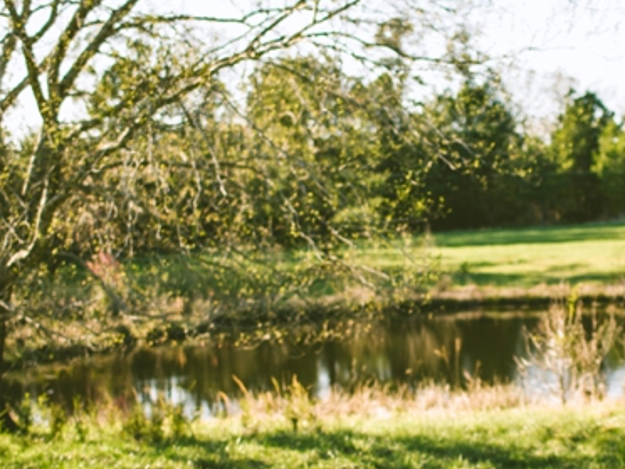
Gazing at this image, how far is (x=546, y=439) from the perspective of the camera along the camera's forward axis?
285 inches

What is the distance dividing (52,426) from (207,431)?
1613 millimetres

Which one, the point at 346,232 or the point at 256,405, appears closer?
the point at 346,232

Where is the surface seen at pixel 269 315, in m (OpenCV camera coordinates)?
(-0.48, 0.93, 8.73)

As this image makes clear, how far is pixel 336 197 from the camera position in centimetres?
842

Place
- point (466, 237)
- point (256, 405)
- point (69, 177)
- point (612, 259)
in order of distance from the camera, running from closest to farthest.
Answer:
1. point (69, 177)
2. point (256, 405)
3. point (612, 259)
4. point (466, 237)

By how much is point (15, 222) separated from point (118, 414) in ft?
13.6

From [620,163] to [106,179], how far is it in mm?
54640

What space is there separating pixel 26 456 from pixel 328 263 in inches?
144

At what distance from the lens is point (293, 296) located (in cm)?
895

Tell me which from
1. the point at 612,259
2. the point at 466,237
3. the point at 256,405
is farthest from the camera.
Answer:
the point at 466,237

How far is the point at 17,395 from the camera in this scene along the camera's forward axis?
16.0m

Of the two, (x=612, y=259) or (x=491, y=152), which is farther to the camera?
(x=612, y=259)

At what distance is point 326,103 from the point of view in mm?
8852

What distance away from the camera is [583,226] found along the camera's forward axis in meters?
55.0

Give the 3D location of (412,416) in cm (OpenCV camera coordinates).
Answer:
(138, 251, 1014)

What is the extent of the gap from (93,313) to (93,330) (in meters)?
0.84

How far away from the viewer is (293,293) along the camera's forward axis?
8.87 m

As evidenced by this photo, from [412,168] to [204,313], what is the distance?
2.99 metres

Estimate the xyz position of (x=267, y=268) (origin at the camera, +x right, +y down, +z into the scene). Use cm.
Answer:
(-50, 40, 892)

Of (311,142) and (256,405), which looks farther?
(256,405)

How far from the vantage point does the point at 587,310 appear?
2325cm

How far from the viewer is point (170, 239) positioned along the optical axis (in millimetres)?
9349
